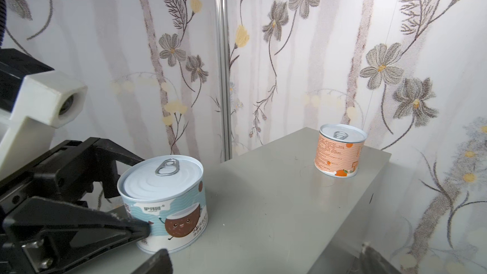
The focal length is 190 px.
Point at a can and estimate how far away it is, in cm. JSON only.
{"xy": [161, 190], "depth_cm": 17.7}
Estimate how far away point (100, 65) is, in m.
0.56
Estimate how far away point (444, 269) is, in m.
0.48
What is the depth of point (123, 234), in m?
0.17
